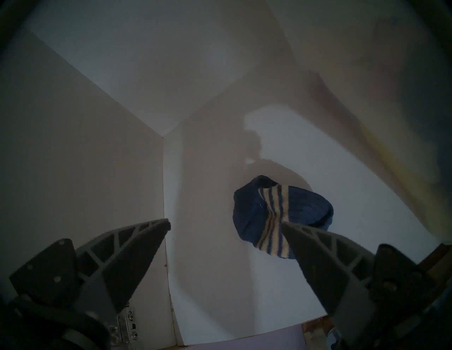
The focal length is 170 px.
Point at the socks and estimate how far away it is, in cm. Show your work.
Location: (276, 215)
Edges: (267, 254), (290, 185)
Span in the image = sqrt((290 - 267)^2 + (254 - 185)^2) = 73 px
Actual span: about 8.3 cm
Distance = focal length * actual span / span in the image = 170 * 8.3 / 73 = 19.3 cm
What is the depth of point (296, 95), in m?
0.322
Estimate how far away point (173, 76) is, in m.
0.412
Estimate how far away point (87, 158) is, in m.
0.280
